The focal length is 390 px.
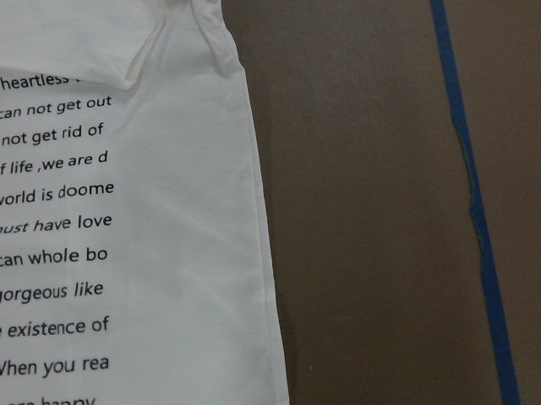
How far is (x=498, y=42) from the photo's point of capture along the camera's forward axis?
10.94 inches

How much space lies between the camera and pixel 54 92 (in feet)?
0.93

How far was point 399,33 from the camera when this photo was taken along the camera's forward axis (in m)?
0.28

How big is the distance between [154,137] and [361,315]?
0.592ft

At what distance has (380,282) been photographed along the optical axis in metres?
0.24

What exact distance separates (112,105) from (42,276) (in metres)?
0.12

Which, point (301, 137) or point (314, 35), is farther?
point (314, 35)

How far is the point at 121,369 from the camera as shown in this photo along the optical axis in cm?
23.3

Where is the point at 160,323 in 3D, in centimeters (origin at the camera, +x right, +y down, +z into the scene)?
(-6.8, 7.5, 23.8)

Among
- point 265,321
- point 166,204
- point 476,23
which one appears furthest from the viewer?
point 476,23

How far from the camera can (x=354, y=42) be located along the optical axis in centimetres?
28.5

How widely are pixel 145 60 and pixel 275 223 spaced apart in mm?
154

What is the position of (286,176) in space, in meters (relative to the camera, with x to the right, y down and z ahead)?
(0.010, -0.016, 0.262)

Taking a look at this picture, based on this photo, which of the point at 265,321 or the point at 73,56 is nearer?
the point at 265,321

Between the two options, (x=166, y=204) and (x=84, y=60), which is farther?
(x=84, y=60)

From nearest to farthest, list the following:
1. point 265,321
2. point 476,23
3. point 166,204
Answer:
point 265,321
point 166,204
point 476,23

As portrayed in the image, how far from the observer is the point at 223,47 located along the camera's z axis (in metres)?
0.28

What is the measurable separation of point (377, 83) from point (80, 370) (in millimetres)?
268

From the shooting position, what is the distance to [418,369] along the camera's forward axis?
22.5 centimetres

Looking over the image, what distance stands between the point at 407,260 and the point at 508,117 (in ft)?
0.40

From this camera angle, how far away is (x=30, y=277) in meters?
0.25

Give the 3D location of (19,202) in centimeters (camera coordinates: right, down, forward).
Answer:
(-17.1, 0.1, 26.5)

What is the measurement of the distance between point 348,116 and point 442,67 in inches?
3.00
